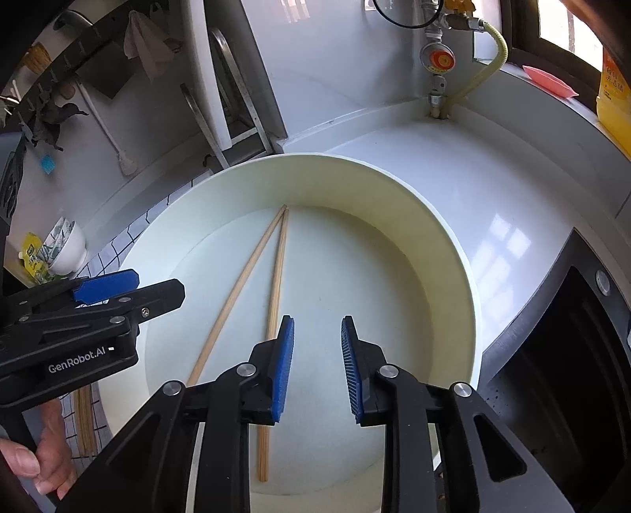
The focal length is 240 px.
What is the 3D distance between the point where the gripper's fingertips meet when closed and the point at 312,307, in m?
0.055

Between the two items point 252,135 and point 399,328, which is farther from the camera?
point 252,135

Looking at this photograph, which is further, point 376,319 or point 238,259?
point 238,259

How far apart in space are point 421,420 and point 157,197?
0.522 meters

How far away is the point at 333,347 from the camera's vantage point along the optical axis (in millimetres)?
164

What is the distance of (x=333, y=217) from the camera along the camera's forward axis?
224 millimetres

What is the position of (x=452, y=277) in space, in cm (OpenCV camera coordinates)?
(8.0, 0.5, 12.8)

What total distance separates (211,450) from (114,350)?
59mm

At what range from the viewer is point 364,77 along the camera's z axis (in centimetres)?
27.1

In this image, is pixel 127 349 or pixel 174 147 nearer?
pixel 127 349

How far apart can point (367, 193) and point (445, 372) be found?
145 mm

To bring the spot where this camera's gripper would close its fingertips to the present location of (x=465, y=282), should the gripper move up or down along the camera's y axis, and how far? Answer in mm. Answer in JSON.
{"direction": "up", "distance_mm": 29}

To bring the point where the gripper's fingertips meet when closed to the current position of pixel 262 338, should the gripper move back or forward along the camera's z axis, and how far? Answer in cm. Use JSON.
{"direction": "forward", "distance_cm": 4.7}

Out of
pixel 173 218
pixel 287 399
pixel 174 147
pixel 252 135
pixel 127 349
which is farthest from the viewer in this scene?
pixel 174 147

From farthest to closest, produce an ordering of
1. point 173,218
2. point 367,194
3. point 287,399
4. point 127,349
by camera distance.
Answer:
point 173,218
point 367,194
point 287,399
point 127,349

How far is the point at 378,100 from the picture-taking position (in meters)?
0.310

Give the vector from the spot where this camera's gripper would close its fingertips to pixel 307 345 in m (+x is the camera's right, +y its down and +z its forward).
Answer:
(-0.008, 0.018, 0.039)

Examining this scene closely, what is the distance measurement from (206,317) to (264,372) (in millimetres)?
143

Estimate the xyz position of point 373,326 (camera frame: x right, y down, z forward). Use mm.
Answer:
(40, 40, 167)

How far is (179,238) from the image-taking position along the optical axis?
0.229 m

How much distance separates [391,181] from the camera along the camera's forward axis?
6.36 inches

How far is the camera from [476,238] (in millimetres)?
210

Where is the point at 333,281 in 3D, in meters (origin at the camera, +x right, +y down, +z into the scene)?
(0.014, 0.009, 0.191)

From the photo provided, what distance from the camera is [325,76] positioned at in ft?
0.823

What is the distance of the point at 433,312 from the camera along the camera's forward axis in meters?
0.158

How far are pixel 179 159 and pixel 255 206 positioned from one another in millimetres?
362

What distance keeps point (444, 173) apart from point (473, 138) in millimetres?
137
